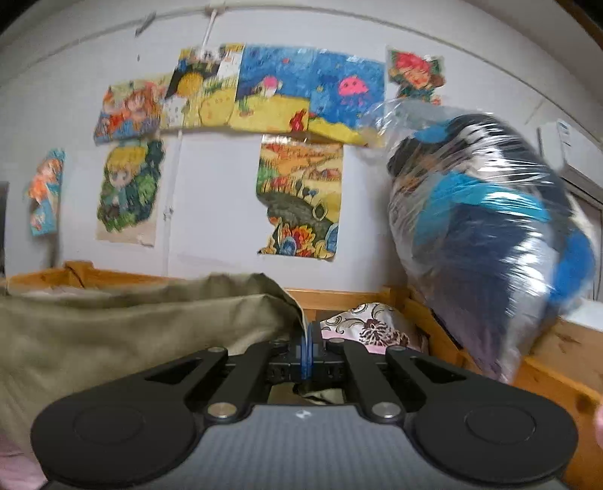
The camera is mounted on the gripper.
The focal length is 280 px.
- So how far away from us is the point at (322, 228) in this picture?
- Depth: 84.8 cm.
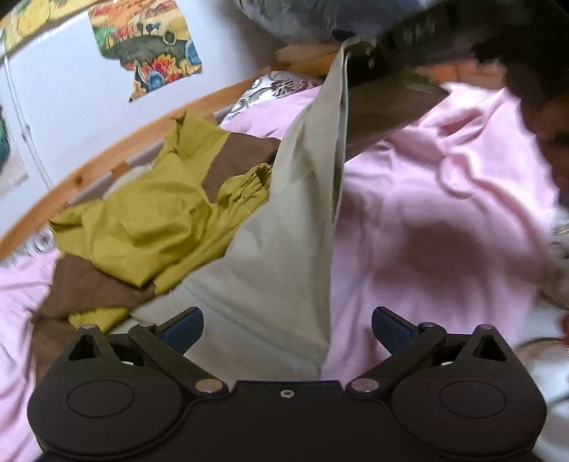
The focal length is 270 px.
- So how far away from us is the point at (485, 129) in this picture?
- Depth: 25.0 cm.
